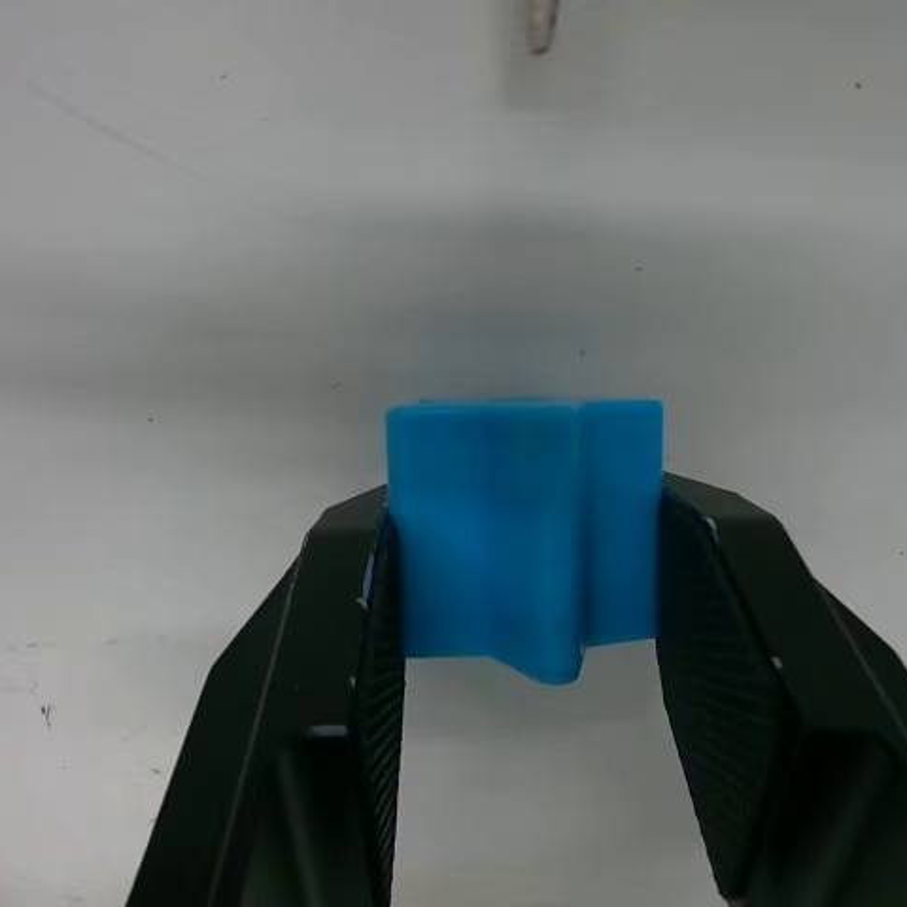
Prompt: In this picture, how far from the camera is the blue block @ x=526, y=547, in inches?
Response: Around 3.1 in.

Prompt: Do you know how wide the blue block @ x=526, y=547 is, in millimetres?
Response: roughly 29 mm

